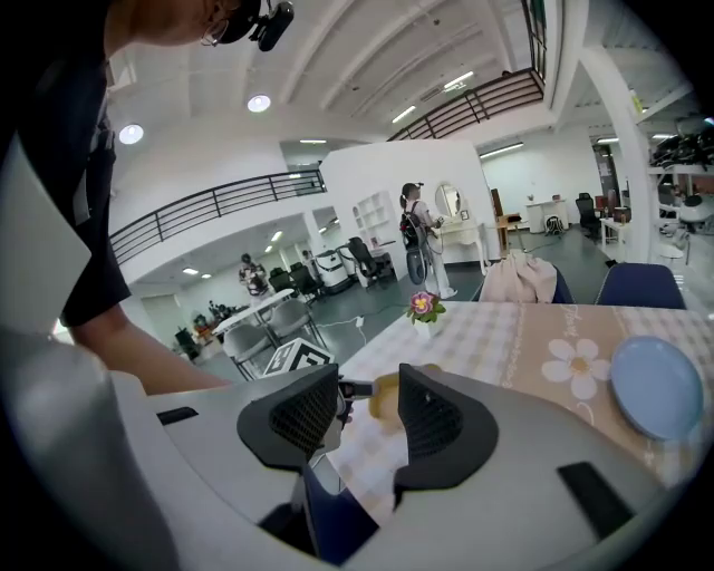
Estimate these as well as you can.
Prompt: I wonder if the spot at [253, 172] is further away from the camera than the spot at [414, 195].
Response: yes

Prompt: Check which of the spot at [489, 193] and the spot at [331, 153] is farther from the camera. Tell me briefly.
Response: The spot at [331, 153] is farther.

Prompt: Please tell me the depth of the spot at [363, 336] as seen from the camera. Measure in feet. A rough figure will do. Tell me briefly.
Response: Somewhere near 6 feet.

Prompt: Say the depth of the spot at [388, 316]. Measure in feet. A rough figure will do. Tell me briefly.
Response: Roughly 7 feet.

